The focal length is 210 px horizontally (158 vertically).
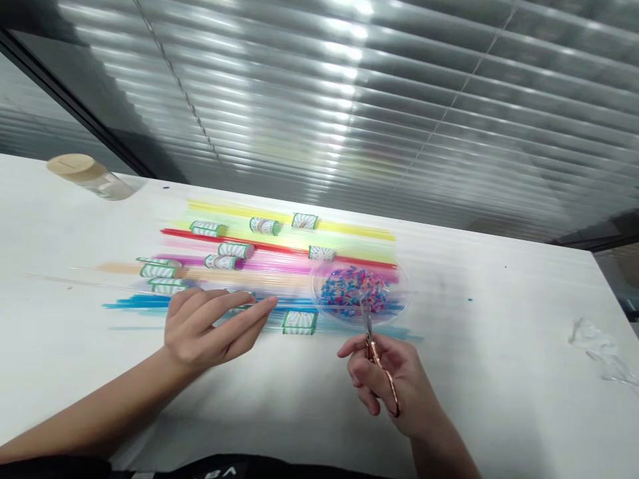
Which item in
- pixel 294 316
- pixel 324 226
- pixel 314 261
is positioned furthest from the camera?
pixel 324 226

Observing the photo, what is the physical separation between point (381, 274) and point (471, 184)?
323mm

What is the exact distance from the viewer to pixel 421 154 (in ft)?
1.154

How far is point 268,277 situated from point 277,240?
0.084m

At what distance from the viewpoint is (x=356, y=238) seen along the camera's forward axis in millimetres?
376

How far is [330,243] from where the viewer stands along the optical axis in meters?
0.371

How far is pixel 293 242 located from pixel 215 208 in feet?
0.541

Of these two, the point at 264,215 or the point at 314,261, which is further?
the point at 264,215

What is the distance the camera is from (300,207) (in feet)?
1.389

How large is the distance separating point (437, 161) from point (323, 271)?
33.4cm

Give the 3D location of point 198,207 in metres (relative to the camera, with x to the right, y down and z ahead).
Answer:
(-0.210, -0.075, 0.405)

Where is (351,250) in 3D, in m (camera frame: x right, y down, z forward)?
(0.057, 0.024, 0.360)

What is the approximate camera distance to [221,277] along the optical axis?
339 millimetres

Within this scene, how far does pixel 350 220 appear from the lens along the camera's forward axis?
1.317 feet

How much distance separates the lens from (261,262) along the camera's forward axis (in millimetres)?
351

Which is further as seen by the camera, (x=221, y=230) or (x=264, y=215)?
(x=264, y=215)

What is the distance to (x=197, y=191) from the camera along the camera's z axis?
415mm

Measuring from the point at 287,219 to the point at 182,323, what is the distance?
0.251 meters

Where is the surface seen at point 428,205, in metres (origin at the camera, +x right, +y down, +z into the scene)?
(0.277, -0.115, 0.499)

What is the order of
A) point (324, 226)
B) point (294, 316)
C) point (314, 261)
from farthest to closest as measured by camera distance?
point (324, 226), point (314, 261), point (294, 316)

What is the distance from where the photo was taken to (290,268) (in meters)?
0.343

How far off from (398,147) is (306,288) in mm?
355
